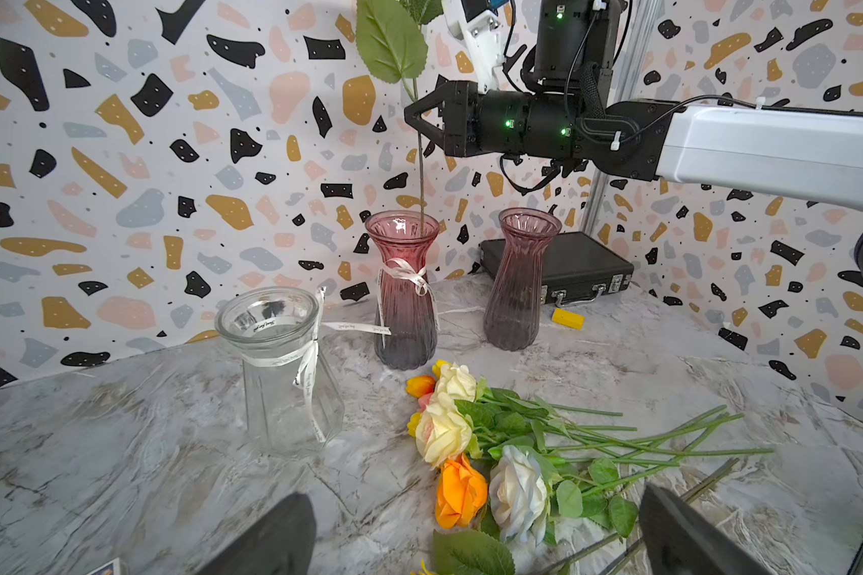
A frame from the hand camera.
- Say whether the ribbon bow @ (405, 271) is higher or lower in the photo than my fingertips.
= higher
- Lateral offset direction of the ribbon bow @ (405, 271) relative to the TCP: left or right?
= left
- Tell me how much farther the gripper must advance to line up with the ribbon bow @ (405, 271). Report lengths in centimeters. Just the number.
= 36.3
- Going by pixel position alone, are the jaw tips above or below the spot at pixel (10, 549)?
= above
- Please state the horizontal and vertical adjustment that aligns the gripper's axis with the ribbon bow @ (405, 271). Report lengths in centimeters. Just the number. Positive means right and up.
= [-9.5, -6.6]
